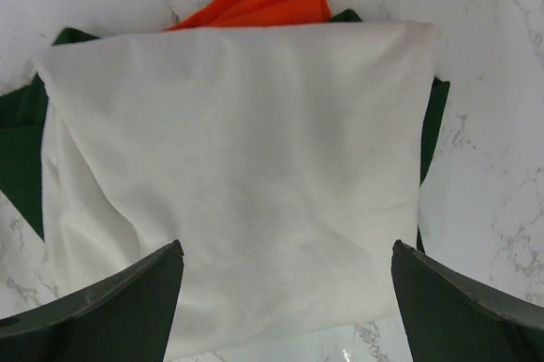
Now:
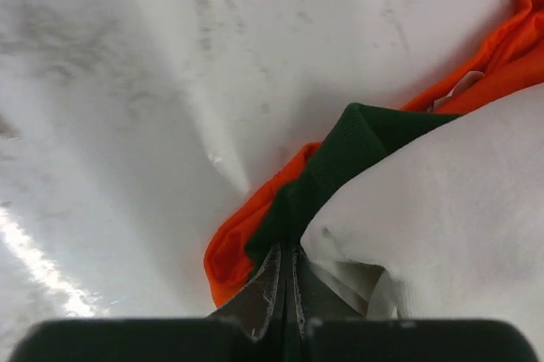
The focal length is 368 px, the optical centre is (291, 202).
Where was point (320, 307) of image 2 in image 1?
on the gripper
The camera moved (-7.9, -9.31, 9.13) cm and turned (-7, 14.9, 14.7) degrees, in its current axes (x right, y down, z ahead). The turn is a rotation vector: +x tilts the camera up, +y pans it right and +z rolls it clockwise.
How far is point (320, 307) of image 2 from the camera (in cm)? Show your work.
Match in image 1: it moves with the camera, so can't triangulate
Depth ~ 8.4 cm
